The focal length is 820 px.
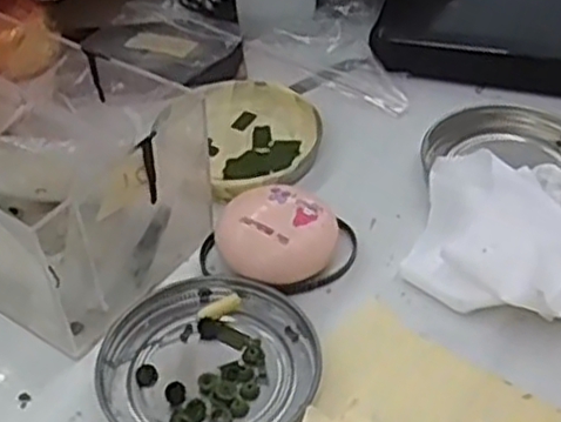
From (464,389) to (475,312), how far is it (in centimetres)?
3.4

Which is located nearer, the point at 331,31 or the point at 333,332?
the point at 333,332

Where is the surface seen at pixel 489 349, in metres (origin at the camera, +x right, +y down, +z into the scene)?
(0.078, 0.052, 0.304)

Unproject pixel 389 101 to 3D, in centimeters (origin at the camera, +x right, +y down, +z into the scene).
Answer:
(5.5, -5.5, 41.7)

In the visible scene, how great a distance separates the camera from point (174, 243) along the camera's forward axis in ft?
1.134

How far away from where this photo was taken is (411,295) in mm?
325

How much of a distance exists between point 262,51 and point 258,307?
0.178 m

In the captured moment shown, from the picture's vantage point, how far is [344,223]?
0.350 meters

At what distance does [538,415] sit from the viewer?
11.22 inches

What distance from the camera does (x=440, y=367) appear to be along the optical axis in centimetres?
30.1

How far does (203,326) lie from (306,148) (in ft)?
0.367

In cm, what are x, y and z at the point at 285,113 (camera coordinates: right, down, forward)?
(0.3, -4.8, 40.7)

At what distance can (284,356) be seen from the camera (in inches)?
12.05

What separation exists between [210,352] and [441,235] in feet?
0.348

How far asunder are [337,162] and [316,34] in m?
0.107

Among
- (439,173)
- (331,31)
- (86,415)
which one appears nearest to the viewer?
(86,415)

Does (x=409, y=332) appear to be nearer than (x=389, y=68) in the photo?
Yes

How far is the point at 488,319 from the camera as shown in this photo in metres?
0.314

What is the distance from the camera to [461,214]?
337 millimetres

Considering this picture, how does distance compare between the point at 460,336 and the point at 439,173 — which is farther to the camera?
the point at 439,173

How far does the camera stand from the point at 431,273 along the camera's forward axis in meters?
0.325

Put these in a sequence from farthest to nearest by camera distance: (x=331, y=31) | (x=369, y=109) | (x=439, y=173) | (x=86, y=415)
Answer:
(x=331, y=31), (x=369, y=109), (x=439, y=173), (x=86, y=415)

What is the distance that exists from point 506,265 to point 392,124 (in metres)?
0.120
